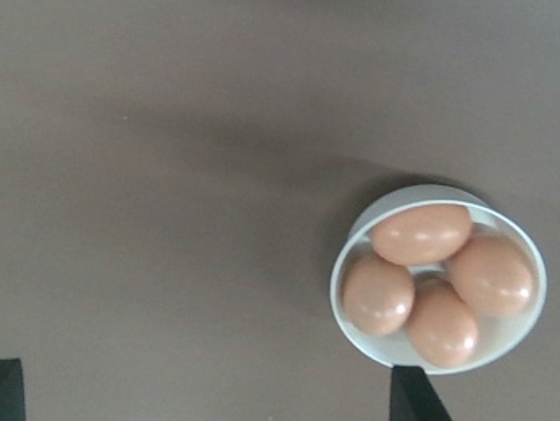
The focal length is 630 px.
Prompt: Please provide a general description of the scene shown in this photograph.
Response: The photograph shows a round container holding four eggs, resting on a plain surface and viewed from above. Dark gripper parts are partly visible along the lower edge of the image. The remainder of the surface is largely empty, with soft shadows across it.

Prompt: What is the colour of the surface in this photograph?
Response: Greyish brown

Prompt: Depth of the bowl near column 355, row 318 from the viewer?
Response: 37.1cm.

